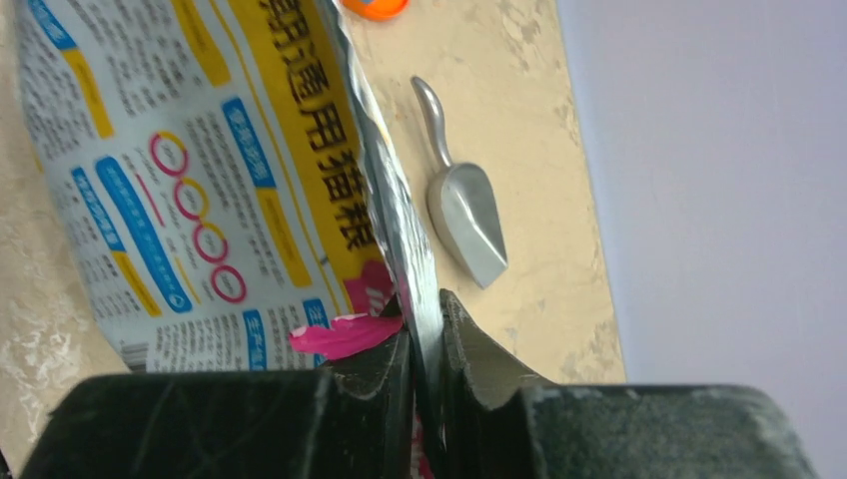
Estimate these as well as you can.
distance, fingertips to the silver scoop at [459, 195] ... 33.3 centimetres
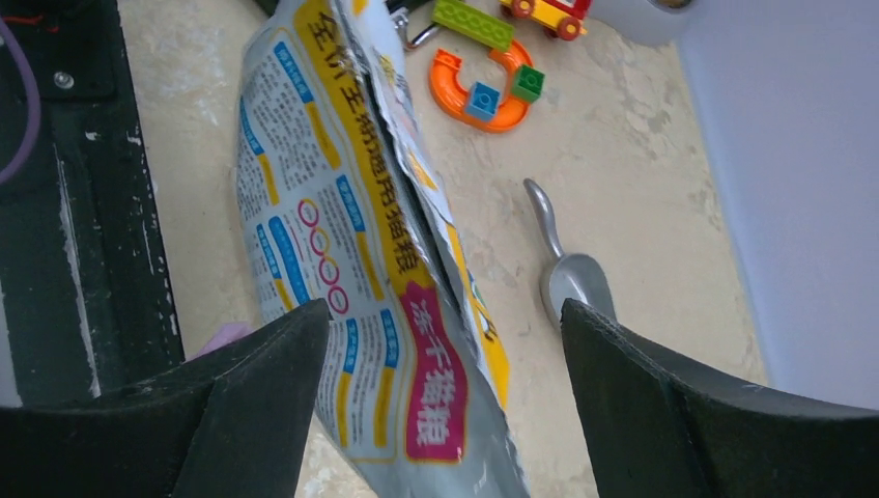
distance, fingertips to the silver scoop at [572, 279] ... 39.3 centimetres
